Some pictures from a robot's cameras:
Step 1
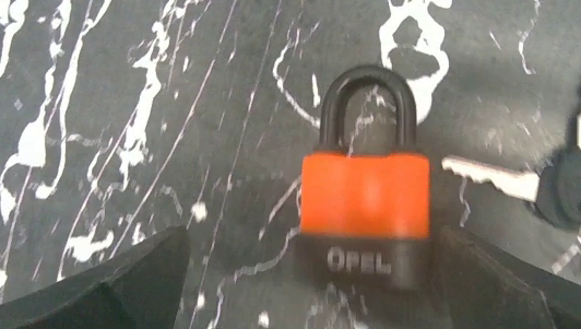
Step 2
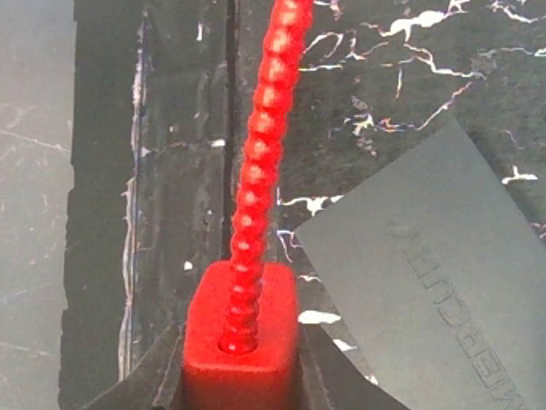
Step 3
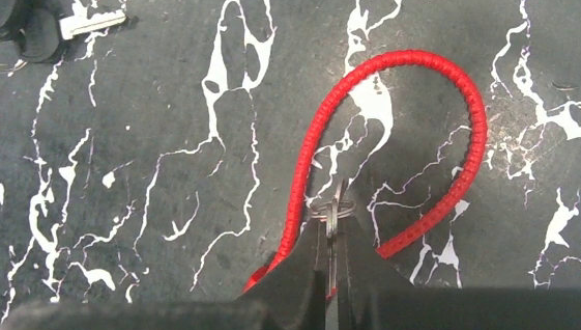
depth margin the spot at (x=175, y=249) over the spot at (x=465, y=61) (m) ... 0.049
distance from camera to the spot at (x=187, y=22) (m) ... 0.186
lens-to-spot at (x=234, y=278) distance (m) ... 0.200
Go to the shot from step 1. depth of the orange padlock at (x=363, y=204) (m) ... 0.147
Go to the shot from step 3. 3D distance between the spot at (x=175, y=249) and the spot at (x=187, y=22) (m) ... 0.097
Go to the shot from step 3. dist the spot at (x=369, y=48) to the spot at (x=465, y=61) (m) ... 0.036
